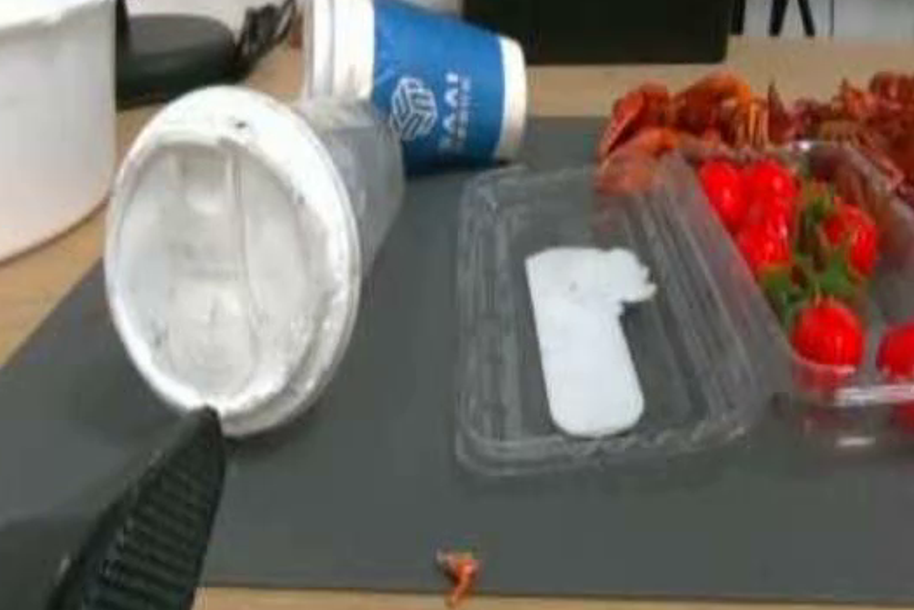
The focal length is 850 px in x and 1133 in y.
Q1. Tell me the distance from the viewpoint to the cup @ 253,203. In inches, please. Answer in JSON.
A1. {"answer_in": 10.9}

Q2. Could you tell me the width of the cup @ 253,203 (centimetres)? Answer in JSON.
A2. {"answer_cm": 8.5}

